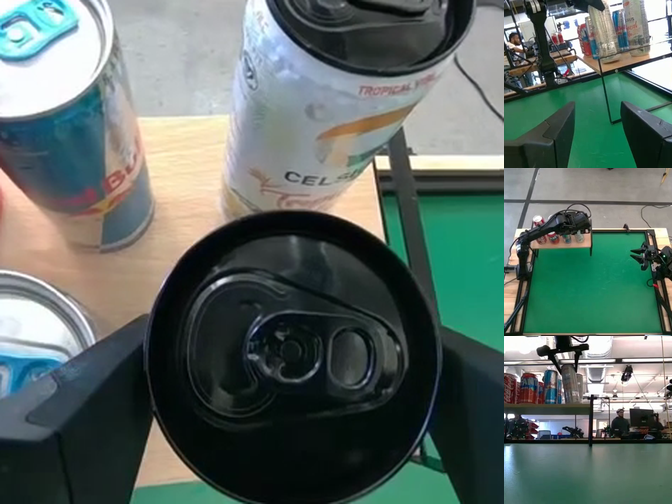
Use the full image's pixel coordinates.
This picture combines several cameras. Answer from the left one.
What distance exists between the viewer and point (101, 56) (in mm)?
123

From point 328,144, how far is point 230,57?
1.476m

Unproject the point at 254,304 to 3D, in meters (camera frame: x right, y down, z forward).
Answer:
(0.001, 0.011, 0.095)

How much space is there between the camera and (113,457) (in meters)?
0.074

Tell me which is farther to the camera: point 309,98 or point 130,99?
point 130,99

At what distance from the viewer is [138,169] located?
186 millimetres

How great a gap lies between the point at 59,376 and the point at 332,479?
54 mm

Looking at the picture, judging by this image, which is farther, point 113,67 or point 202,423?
point 113,67

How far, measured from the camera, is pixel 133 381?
82mm

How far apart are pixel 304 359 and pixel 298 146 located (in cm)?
7.3

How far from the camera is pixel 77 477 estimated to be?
61mm

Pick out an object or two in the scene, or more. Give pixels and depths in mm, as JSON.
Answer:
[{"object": "white can", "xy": [331, 124], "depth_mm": 125}]

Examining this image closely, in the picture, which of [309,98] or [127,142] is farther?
[127,142]

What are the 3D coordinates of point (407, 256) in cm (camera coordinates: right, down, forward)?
(7.8, 0.2, 23.2)

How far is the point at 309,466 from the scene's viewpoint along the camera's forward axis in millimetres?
89

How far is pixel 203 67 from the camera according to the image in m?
1.461

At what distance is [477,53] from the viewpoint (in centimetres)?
159.7
